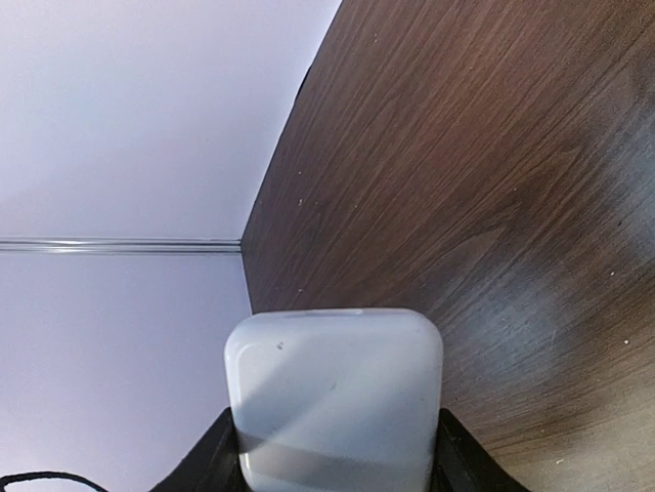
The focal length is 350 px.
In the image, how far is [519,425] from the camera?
0.210 meters

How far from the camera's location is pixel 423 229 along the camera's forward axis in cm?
31.4

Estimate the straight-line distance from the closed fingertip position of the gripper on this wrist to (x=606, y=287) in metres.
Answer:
0.182

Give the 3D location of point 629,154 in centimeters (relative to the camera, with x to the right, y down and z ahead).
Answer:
(17.7, -5.3, 14.9)

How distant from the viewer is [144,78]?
19.24 inches

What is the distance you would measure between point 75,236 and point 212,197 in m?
0.397

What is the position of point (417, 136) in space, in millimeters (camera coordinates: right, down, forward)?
(82, -103, 318)

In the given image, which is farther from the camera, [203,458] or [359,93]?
[359,93]

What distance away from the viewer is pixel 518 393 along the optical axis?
0.215 metres

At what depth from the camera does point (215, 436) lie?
74mm

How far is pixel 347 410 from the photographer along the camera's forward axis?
76 millimetres

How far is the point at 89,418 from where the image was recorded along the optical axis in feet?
1.745

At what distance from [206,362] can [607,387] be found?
2.462 ft

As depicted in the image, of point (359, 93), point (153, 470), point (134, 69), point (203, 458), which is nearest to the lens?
point (203, 458)

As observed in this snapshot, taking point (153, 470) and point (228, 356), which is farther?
point (153, 470)

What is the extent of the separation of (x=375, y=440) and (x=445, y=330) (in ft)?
0.753

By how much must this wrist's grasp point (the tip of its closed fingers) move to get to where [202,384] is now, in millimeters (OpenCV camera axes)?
(-289, 256, 597)

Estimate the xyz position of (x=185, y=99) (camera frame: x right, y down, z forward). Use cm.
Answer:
(-26.3, -25.8, 55.0)

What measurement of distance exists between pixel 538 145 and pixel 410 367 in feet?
0.678

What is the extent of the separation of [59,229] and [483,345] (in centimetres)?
92.8

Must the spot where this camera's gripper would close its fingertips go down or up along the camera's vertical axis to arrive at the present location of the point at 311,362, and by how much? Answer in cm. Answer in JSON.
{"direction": "up", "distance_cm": 2.7}

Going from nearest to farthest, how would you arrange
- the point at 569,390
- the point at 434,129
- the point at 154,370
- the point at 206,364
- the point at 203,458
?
the point at 203,458 → the point at 569,390 → the point at 434,129 → the point at 154,370 → the point at 206,364

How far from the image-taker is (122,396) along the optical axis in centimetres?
59.4

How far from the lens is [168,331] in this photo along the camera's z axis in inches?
28.73

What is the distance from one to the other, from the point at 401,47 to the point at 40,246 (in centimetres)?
92.5

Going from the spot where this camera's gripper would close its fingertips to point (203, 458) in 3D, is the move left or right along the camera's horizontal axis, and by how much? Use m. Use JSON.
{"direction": "left", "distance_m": 0.031}

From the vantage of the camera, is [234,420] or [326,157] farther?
[326,157]
